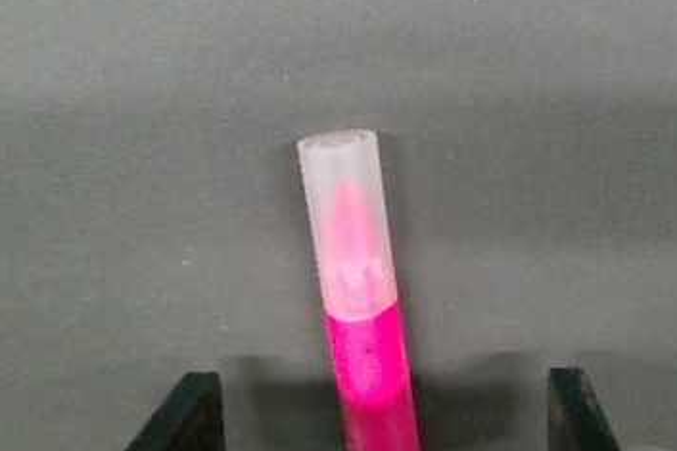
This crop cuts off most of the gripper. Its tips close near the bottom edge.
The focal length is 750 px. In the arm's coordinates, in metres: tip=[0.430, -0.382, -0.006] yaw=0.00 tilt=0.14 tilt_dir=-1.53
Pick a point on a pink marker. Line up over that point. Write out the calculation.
Pink marker: at (367, 375)
Going straight down, the gripper lands at: (386, 433)
Error right in the image ≈ -0.003 m
Error up in the image ≈ 0.020 m
Image right, in the arm's axes = (cos(yaw), sin(yaw)) = (cos(0.00), sin(0.00)) = (1.000, 0.000)
Image up, in the arm's axes = (-sin(yaw), cos(yaw)) = (0.000, 1.000)
Move = error right * image right + error up * image up = -0.003 * (1.000, 0.000) + 0.020 * (0.000, 1.000) = (-0.003, 0.020) m
New position = tip + move = (0.430, -0.382) + (-0.003, 0.020) = (0.427, -0.362) m
Length of the move = sqrt((-0.003)^2 + 0.020^2) = 0.02022 m
Lined up to begin with (within 0.02 m)? 0.02022 >= 0.02, so no
